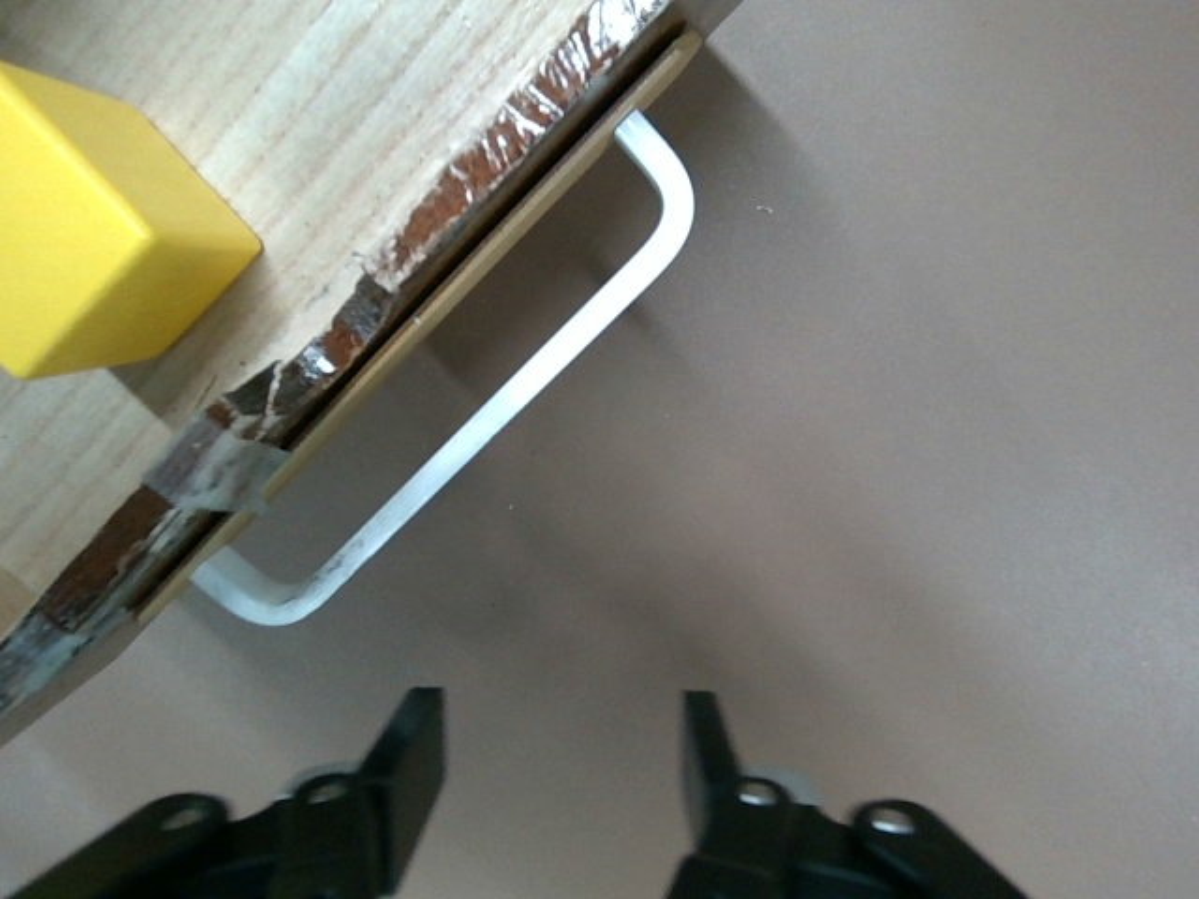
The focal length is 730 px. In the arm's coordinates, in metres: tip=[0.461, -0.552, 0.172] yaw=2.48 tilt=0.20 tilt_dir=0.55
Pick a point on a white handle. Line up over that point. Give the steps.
White handle: pixel (471, 439)
Spot straight below the gripper: (609, 487)
Gap right in the picture ≈ -0.025 m
Gap up in the picture ≈ 0.059 m
Picture right, in the arm's axes = (cos(yaw), sin(yaw)) = (cos(2.48), sin(2.48)) = (-0.789, 0.614)
Picture up, in the arm's axes = (-sin(yaw), cos(yaw)) = (-0.614, -0.789)
Move = gap right × picture right + gap up × picture up = -0.025 × (-0.789, 0.614) + 0.059 × (-0.614, -0.789) = (-0.017, -0.062) m
New position = tip + move = (0.461, -0.552) + (-0.017, -0.062) = (0.444, -0.614) m
Length of the move = √((-0.017)² + (-0.062)²) = 0.064 m
Already lined up (within 0.02 m)? 0.064 ≥ 0.02, so no
